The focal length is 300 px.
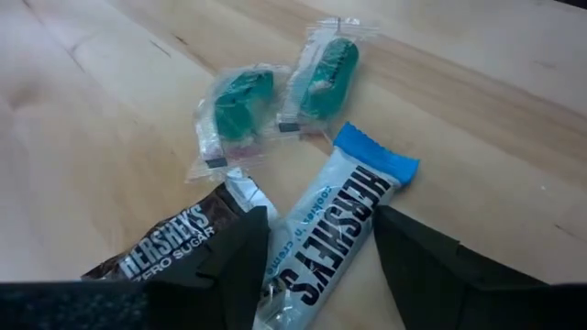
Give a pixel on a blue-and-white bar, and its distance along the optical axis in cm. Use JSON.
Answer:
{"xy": [338, 228], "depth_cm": 10.1}

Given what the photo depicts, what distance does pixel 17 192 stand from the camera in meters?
0.137

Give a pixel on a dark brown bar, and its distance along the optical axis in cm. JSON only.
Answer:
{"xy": [165, 243], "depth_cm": 10.5}

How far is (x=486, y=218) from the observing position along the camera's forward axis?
10.1cm

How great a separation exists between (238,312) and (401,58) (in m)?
0.127

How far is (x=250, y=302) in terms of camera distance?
81 millimetres

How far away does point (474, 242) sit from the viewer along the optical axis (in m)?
0.098

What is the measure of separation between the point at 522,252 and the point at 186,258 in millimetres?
102

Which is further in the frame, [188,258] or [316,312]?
[316,312]

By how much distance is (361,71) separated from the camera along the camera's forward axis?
13.9 cm

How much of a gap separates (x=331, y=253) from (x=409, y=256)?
2.7 cm

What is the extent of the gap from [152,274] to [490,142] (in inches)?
5.20

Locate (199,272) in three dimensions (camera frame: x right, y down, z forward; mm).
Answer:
(-20, 21, 60)

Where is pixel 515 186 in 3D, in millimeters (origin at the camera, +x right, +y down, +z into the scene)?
(78, 7, 104)

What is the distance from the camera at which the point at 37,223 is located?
0.128 m

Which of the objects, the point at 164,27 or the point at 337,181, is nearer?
the point at 337,181

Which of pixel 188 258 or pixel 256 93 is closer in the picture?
pixel 188 258

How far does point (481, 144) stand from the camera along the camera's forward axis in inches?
4.48

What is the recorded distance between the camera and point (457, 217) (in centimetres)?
10.3
